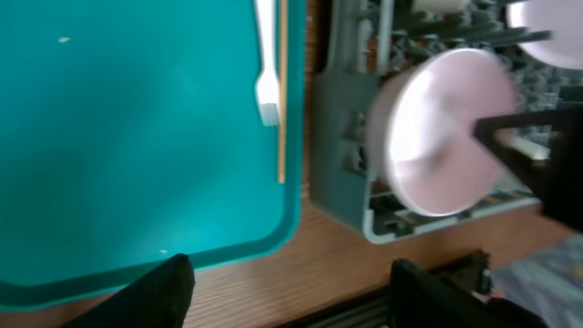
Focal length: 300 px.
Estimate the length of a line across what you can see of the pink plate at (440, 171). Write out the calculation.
Real size ≈ 12.9 cm
Edges: (420, 213), (454, 50)
Apparent size = √((454 - 420)² + (213 - 50)²) = 167 px
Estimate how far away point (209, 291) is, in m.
0.35
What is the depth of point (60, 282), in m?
0.27
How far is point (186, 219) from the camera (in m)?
0.31
